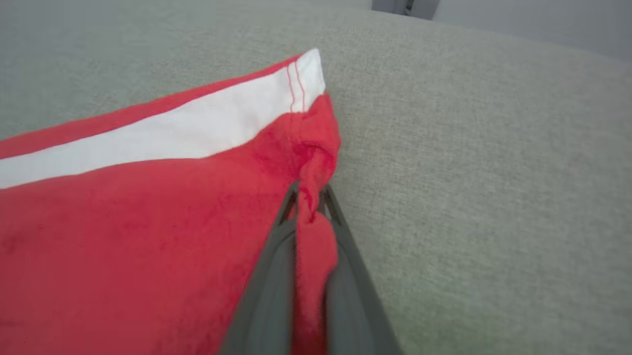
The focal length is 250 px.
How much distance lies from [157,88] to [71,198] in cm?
8.2

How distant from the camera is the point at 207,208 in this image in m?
0.113

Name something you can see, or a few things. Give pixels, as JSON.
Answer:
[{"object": "red cloth", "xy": [313, 161]}]

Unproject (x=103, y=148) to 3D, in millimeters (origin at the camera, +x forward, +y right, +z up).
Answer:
(133, -120, 16)

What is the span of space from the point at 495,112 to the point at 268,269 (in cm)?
14.8

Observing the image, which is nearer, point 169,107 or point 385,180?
point 385,180

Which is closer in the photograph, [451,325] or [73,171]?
[451,325]

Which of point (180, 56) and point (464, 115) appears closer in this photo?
point (464, 115)

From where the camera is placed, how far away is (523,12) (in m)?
0.362

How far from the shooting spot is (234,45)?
6.87 inches

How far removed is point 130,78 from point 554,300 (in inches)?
10.39

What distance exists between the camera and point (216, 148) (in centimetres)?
12.9

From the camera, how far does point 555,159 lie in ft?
0.405

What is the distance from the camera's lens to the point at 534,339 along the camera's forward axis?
3.61 inches

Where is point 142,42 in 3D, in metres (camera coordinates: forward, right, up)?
(0.183, -0.134, 0.104)

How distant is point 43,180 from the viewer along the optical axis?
0.126 meters

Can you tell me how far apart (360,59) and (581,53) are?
0.155 metres

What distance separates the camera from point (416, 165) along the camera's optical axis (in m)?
0.125
